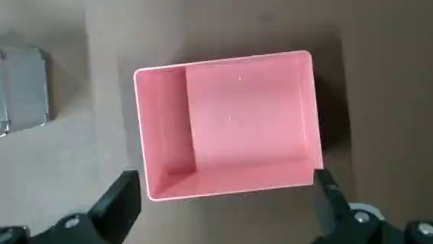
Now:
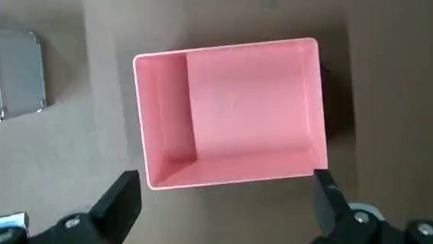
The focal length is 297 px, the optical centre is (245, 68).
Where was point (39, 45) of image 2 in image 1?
[44, 60]
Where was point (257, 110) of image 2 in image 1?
[255, 121]
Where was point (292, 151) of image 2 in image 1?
[290, 162]
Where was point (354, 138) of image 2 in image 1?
[350, 148]
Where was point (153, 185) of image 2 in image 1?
[152, 196]
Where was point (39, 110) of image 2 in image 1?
[42, 124]
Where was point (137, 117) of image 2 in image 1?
[138, 130]
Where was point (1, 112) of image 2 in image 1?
[6, 125]
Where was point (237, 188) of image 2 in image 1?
[236, 199]
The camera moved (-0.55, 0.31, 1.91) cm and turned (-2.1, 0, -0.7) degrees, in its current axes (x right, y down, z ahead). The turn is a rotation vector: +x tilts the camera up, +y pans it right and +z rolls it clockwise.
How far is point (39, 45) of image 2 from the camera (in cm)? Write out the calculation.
Same point in image 1: (44, 60)
Lens distortion: small
Without the rotation = (44, 60) rotated by (2.1, 0, 0.7) degrees = (44, 47)
Disparity in x = 44 - 39 = 5 px, too small to triangulate
Estimated depth ≈ 60.0 cm
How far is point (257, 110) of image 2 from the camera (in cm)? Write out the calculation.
Same point in image 1: (255, 121)
Lens distortion: small
Without the rotation = (255, 121) rotated by (2.1, 0, 0.7) degrees = (254, 110)
Disparity in x = 254 - 257 = -3 px, too small to triangulate
Estimated depth ≈ 60.5 cm
